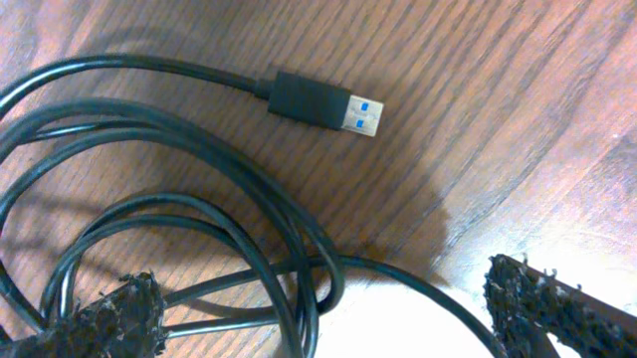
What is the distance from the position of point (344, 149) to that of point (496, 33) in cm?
6.6

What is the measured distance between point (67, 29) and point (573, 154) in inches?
7.91

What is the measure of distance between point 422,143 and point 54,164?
15.0 centimetres

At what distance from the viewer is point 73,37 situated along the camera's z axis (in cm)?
13.3

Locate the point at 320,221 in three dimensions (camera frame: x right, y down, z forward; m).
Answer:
(0.002, 0.017, 0.123)

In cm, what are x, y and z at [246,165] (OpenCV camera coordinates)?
(-2.6, -0.4, 12.0)

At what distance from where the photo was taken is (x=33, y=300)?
0.472 ft

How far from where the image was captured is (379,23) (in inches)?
4.55

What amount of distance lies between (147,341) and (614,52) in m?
0.169

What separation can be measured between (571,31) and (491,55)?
0.086ft

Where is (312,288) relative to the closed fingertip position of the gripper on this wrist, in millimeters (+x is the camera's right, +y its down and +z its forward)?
(-1, 7, 26)

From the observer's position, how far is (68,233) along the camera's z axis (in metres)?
0.139

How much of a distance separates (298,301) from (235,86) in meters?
0.085

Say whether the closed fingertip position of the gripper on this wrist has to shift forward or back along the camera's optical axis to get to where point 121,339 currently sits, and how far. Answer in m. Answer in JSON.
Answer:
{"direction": "back", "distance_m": 0.018}

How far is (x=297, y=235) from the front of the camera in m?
0.121

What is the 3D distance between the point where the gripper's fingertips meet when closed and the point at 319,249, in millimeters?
25

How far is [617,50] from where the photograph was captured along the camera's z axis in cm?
10.6

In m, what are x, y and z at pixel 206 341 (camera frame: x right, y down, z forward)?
(-0.045, 0.068, 0.133)

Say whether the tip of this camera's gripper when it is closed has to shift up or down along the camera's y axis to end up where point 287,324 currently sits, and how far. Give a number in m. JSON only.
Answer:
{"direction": "down", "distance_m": 0.019}

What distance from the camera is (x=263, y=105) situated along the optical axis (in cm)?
12.4

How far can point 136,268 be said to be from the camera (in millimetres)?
136

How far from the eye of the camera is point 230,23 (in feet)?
0.404
